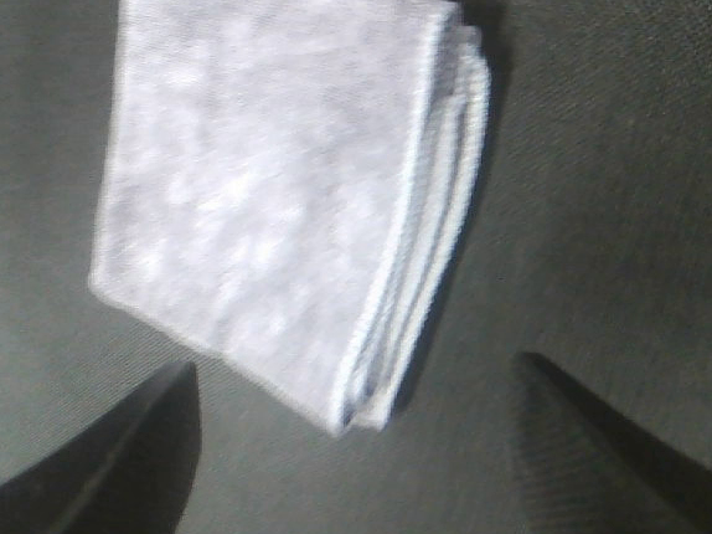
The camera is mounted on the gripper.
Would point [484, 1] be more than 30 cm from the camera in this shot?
No.
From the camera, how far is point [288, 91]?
23.4 cm.
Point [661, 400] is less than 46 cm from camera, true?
Yes.
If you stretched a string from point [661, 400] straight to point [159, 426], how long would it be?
16.5 cm.
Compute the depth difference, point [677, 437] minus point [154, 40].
-6.3 cm.
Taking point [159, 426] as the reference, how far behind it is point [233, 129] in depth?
15.5 cm.
